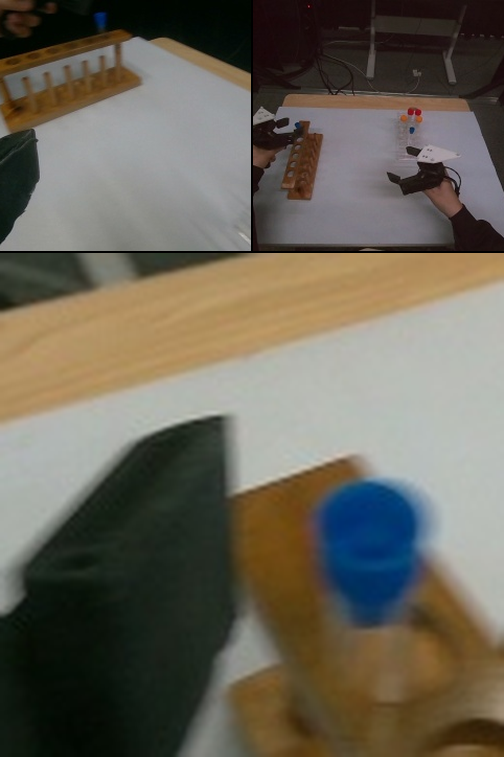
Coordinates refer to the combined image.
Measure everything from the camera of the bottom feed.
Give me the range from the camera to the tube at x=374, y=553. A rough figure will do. I'd estimate 0.12 m.
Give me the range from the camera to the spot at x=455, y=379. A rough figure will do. I'd estimate 0.33 m.
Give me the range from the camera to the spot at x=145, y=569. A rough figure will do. I'd estimate 0.08 m.
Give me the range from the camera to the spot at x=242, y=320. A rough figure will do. I'd estimate 0.39 m.
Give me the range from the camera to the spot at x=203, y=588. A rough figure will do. I'd estimate 0.09 m.
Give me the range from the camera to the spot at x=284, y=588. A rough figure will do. I'd estimate 0.16 m.
